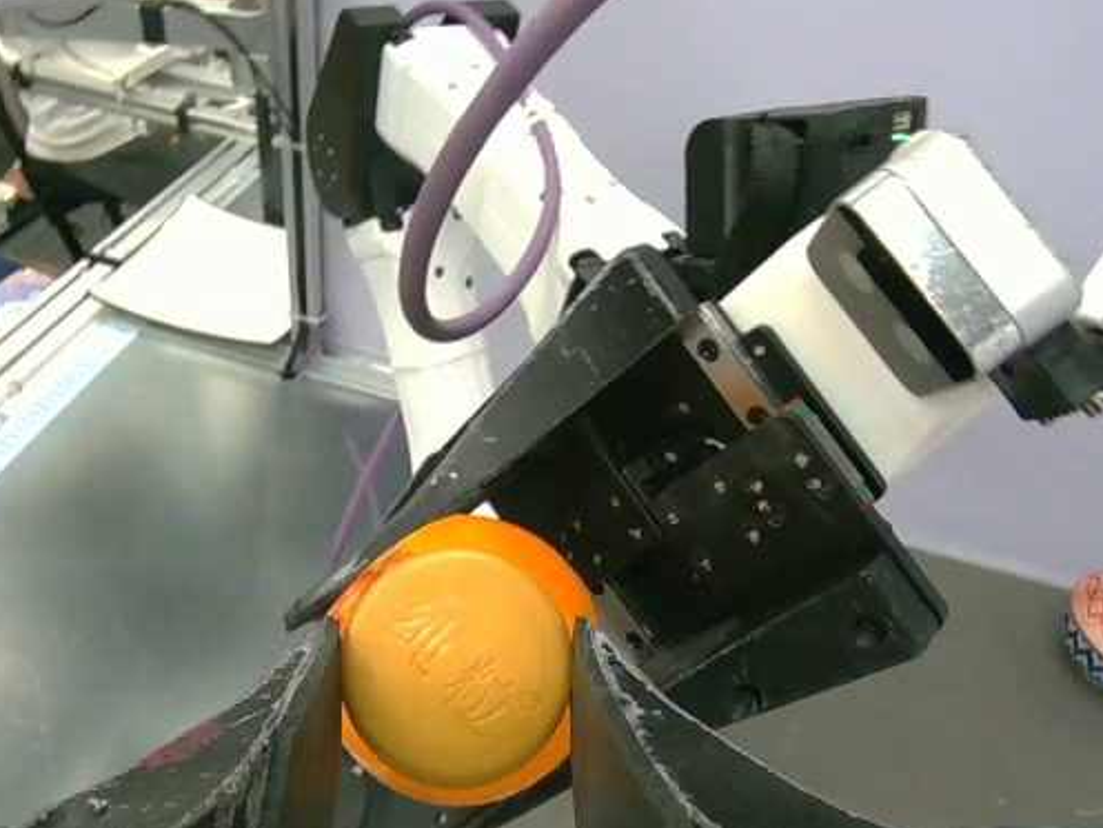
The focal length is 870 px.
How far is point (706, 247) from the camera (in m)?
0.29
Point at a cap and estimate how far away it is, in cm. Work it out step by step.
Location: (456, 624)
Opposite edges: (426, 799), (484, 519)
Apparent size = √((484 − 426)² + (799 − 519)²) = 286 px
Real size ≈ 4.9 cm
Depth = focal length × real size ÷ apparent size = 870 × 4.9 ÷ 286 = 14.9 cm
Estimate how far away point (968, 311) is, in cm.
15.4
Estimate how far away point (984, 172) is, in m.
0.15
